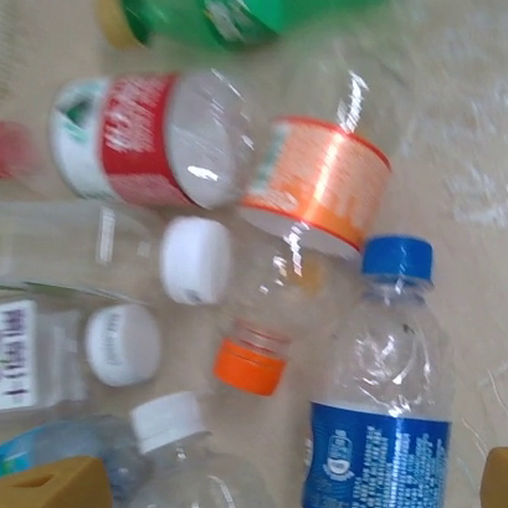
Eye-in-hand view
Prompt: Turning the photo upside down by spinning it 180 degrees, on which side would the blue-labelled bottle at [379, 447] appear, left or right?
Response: left

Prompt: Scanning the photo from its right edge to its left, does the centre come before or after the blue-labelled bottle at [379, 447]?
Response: after

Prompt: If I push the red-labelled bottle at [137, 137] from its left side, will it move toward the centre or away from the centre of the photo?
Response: toward the centre

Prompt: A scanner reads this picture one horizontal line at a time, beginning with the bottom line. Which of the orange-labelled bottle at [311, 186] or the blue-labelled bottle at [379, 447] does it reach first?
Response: the blue-labelled bottle

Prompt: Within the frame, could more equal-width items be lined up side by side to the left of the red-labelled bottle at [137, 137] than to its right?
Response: no

